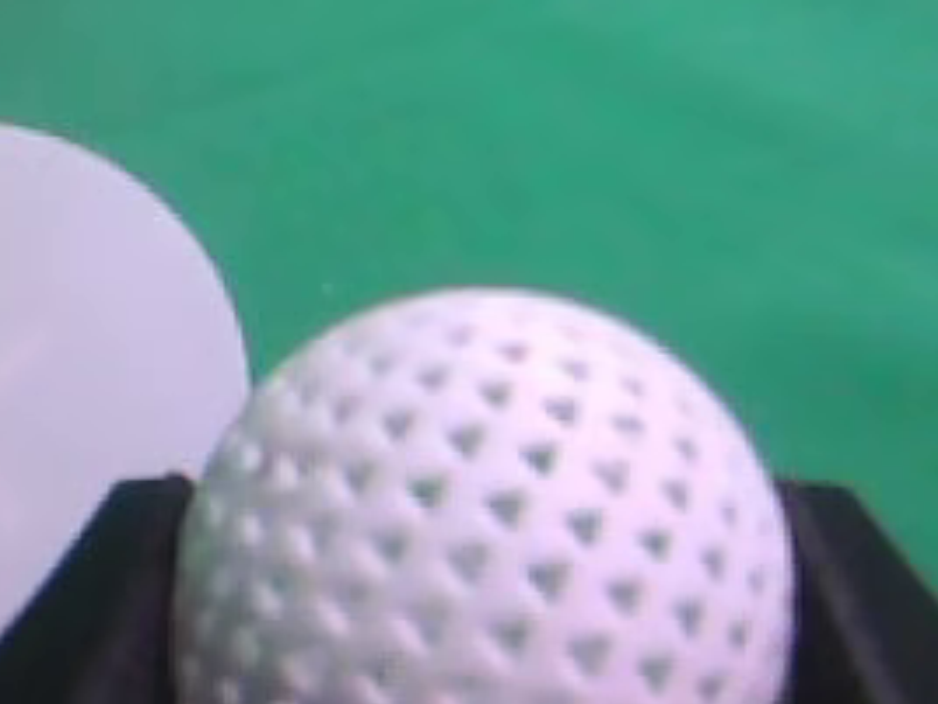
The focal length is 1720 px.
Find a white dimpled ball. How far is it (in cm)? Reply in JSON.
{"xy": [481, 593], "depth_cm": 9.6}
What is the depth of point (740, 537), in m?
0.103
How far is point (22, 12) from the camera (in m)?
0.362
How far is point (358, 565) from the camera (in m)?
0.098
